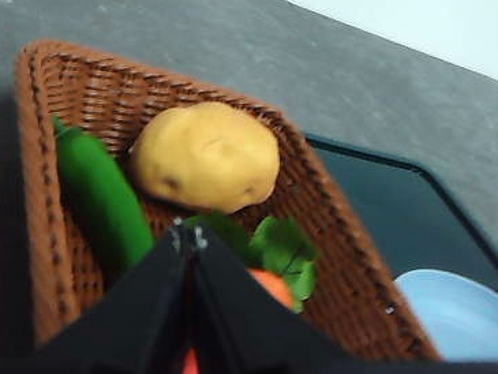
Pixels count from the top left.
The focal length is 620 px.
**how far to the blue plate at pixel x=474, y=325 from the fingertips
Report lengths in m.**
0.384 metres.

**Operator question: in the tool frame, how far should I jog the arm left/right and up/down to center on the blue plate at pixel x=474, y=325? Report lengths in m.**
Right 0.200 metres, then down 0.218 metres.

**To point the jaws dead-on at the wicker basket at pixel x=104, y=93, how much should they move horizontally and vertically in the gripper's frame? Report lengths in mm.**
Left 51 millimetres, then down 45 millimetres.

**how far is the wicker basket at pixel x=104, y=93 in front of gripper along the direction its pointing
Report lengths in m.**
0.239 metres.

